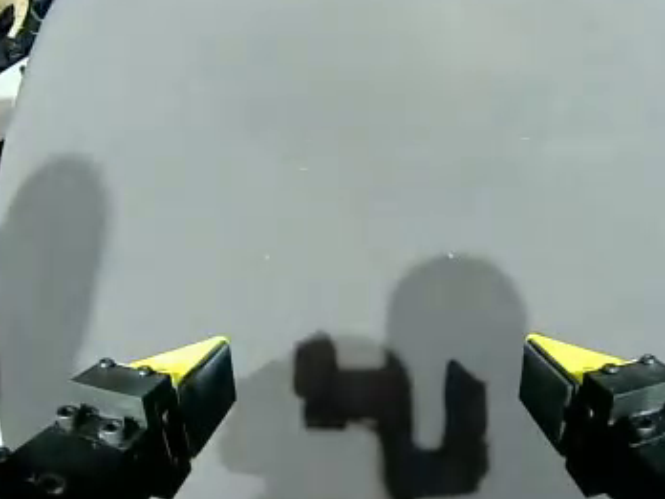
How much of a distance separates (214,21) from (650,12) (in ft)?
1.25

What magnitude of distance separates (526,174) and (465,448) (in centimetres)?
15.6

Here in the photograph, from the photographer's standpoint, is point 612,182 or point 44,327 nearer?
point 612,182

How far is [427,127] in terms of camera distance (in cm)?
22.8

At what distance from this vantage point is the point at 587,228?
20.0 cm

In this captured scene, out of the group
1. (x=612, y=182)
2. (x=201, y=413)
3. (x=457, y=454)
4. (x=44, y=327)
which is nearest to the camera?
(x=201, y=413)

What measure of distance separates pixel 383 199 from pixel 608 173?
14.4 cm

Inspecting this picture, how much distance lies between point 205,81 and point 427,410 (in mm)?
251

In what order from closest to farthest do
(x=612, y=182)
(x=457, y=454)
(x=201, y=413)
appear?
(x=201, y=413) → (x=457, y=454) → (x=612, y=182)

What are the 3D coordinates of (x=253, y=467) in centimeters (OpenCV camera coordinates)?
(-4.5, 11.8, 19.4)

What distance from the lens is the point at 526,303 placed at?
0.20 m

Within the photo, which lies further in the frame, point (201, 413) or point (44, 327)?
point (44, 327)

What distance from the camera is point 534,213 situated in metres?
0.21

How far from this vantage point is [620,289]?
7.41 inches

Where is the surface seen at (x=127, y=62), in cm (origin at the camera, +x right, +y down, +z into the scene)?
(-17.5, -14.7, 27.8)

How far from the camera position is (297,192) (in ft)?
0.75

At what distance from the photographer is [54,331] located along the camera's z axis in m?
0.23

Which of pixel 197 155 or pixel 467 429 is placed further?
pixel 197 155

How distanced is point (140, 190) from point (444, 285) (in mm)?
197

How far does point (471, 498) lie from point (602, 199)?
18.7cm

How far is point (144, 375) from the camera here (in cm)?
7.9

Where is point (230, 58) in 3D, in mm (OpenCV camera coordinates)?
(-77, -134, 262)

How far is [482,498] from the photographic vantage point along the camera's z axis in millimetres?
174
